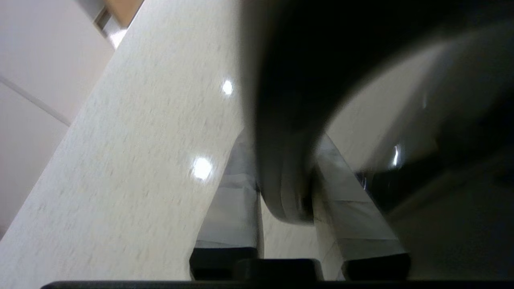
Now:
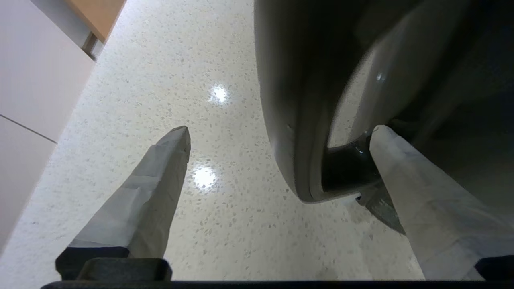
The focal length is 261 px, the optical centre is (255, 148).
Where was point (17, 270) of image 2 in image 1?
[20, 260]
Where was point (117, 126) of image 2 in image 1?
[140, 109]
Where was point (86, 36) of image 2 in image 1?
[100, 10]
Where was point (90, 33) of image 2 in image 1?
[104, 8]
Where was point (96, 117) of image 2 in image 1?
[117, 96]
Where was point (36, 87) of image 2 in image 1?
[47, 59]
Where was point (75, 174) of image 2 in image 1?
[90, 157]
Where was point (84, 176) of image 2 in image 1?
[100, 161]
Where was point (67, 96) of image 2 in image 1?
[77, 72]
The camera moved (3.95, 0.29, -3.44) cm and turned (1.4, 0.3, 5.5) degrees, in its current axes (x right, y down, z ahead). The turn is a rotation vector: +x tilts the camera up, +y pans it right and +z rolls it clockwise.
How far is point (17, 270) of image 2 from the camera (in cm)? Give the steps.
In image 1: (20, 260)
Lens distortion: small
With the camera's turn undone = (20, 260) rotated by (-1.4, -0.3, -5.5) degrees = (27, 291)
Parallax in y = 291 - 270 = 21 px
Pixels from centre = 291 - 148 = 143 px
Depth = (focal length * move down - pixels from centre * move ahead) / parallax = (261 * 0.29 - 143 * (-3.44)) / 21 = (75.69 - (-491.92)) / 21 = 567.61 / 21 = 27.0 cm
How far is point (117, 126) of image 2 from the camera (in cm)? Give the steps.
In image 1: (140, 109)
Lens distortion: small
With the camera's turn undone = (140, 109) rotated by (-1.4, -0.3, -5.5) degrees = (136, 127)
Parallax in x = 136 - 117 = 19 px
Pixels from centre = 136 - 255 = -119 px
Depth = (focal length * move right - pixels from centre * move ahead) / parallax = (261 * 3.95 - (-119) * (-3.44)) / 19 = (1030.95 - 409.36) / 19 = 621.59 / 19 = 32.7 cm
